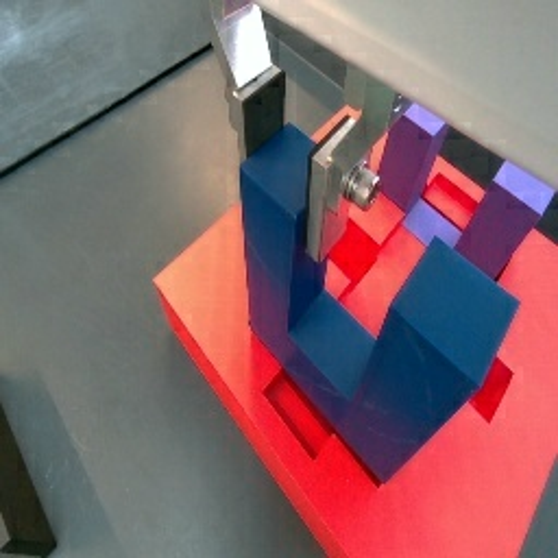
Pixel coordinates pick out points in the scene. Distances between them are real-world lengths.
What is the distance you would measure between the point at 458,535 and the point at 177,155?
1.097ft

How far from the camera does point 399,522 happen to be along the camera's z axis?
0.572 ft

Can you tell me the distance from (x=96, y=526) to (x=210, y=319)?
12.4 centimetres

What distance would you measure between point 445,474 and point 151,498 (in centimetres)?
18.3

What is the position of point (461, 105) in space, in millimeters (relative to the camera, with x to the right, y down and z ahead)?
(36, -25, 64)

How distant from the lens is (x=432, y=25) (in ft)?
0.202

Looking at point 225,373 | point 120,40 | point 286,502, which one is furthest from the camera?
point 120,40

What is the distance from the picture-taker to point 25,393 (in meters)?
0.251

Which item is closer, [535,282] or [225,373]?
[225,373]

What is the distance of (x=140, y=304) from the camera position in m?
0.285

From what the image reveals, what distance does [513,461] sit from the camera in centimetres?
18.8

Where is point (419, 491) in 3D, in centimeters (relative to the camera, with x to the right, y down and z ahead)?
(7.9, 8.6, 18.1)

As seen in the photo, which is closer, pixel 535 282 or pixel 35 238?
pixel 535 282

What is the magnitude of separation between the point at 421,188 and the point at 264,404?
0.580ft

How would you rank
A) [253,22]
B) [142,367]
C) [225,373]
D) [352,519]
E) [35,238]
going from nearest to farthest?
[253,22]
[352,519]
[225,373]
[142,367]
[35,238]

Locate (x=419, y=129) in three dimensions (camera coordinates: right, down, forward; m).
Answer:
(0.097, -0.074, 0.223)

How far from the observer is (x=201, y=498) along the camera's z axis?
226mm

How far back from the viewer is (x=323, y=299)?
19.4 cm

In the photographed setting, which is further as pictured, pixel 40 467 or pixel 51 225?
pixel 51 225

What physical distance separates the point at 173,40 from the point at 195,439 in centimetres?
35.7

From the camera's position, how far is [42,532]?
204 millimetres

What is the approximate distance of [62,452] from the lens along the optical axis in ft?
0.771

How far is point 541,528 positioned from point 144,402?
279 mm
